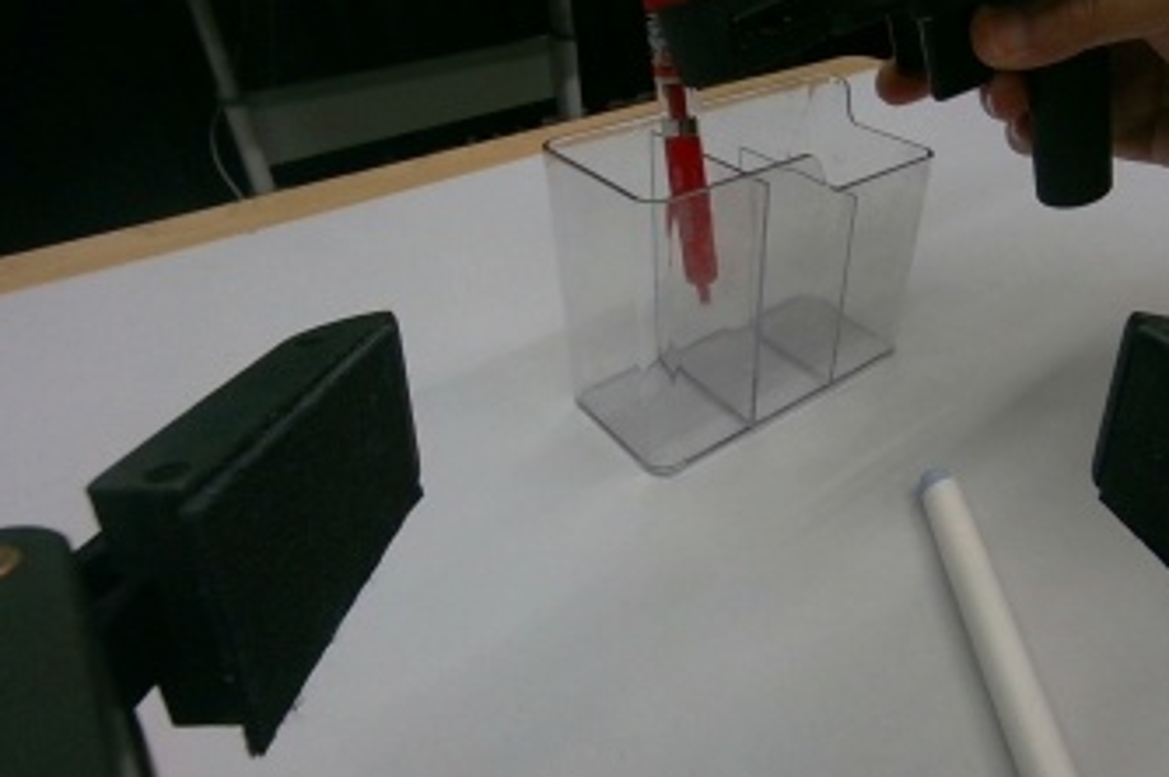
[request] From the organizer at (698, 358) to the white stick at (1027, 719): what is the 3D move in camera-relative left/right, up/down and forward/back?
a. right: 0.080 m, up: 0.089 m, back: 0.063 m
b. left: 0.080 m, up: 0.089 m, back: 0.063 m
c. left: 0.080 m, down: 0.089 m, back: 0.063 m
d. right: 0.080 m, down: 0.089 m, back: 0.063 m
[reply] d.
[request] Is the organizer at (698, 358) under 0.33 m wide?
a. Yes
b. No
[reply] a.
